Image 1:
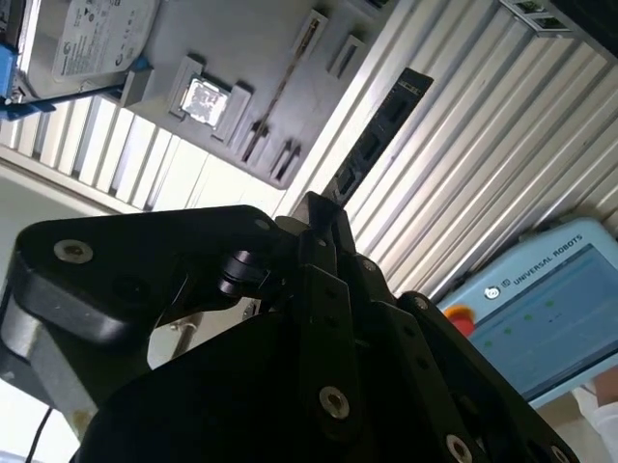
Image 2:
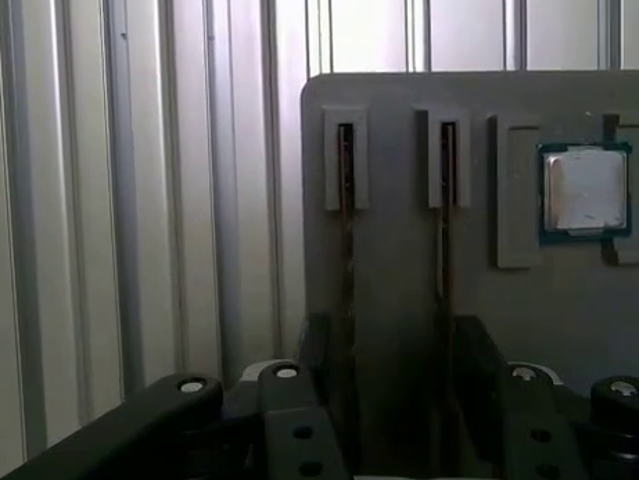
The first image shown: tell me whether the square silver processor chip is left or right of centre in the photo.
Left

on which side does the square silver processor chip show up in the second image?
Right

